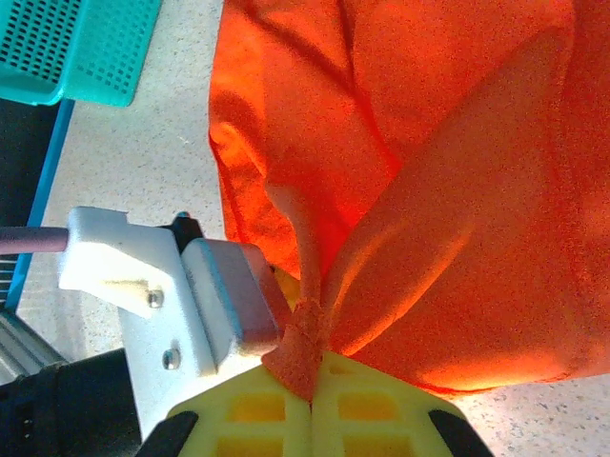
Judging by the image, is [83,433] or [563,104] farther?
[563,104]

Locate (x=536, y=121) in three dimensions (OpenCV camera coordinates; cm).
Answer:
(14.1, -6.8, 22.7)

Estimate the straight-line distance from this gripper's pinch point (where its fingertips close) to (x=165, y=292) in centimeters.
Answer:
4.8

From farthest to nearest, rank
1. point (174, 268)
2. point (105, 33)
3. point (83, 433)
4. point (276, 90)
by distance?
point (105, 33), point (276, 90), point (83, 433), point (174, 268)

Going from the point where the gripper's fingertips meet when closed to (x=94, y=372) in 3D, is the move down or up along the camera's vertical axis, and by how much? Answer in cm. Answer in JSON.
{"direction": "down", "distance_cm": 2.2}

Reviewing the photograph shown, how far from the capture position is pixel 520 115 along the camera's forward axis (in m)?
0.23

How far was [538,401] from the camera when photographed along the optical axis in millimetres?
251

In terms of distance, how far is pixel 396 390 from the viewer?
7.0 cm

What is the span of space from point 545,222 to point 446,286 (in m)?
0.07

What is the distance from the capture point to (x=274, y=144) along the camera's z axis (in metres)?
0.33

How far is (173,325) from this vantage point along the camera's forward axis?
4.12 inches

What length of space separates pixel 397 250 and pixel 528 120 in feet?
0.37

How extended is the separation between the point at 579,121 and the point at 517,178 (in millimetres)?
51

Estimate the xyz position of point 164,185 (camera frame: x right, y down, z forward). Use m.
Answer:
(-0.179, -0.060, 0.470)

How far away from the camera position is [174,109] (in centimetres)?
47.9

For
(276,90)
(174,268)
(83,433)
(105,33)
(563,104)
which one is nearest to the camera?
(174,268)

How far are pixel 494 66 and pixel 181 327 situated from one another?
25.7 cm

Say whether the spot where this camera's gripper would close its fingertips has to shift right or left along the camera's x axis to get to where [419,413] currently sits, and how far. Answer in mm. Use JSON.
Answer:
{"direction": "right", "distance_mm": 17}

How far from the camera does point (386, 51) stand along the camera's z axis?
0.28 meters

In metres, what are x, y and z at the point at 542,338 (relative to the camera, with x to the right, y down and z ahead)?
(0.137, 0.061, 0.214)

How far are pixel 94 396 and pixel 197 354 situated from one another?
0.249 feet

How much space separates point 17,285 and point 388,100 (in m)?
0.70

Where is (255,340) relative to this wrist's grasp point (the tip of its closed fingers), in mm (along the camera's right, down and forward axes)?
(-14, -7, 3)

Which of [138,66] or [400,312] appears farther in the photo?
[138,66]

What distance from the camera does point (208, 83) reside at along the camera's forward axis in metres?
0.45

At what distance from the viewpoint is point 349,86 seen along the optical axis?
298 mm

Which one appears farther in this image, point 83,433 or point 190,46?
point 190,46
